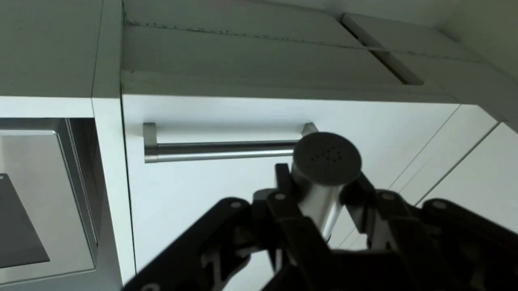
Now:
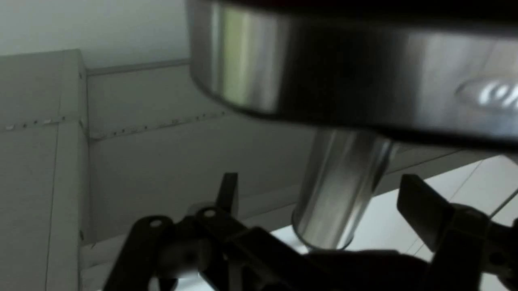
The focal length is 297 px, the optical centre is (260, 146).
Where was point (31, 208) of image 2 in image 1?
[80, 38]
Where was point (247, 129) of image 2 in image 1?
[264, 50]
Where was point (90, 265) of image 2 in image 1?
[129, 80]
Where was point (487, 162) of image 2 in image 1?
[466, 107]
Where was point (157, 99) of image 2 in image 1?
[186, 11]
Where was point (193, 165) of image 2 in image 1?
[214, 60]
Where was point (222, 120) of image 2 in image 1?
[242, 39]
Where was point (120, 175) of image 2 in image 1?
[150, 51]
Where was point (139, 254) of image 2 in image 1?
on the gripper
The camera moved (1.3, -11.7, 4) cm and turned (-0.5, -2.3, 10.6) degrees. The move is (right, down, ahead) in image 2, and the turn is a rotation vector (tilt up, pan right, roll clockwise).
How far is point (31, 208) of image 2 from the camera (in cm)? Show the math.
Same point in image 1: (80, 38)
Lens distortion: small
With the camera's turn undone = (80, 38) rotated by (0.5, 2.3, -10.6) degrees = (79, 71)
Parallax in y = 71 - 208 = -137 px
Pixels from centre = 71 - 146 = -75 px
Depth = (focal length * move down - pixels from centre * move ahead) / parallax = (297 * (-11.7) - (-75) * 4) / (-137) = (-3474.9 - (-300)) / (-137) = -3174.9 / (-137) = 23.2 cm
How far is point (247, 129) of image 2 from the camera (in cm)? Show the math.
Same point in image 1: (264, 50)
Lens distortion: small
With the camera's turn undone = (264, 50) rotated by (0.5, 2.3, -10.6) degrees = (258, 47)
Parallax in y = 47 - 129 = -82 px
Pixels from centre = 47 - 146 = -99 px
Depth = (focal length * move down - pixels from centre * move ahead) / parallax = (297 * (-11.7) - (-99) * 4) / (-82) = (-3474.9 - (-396)) / (-82) = -3078.9 / (-82) = 37.5 cm
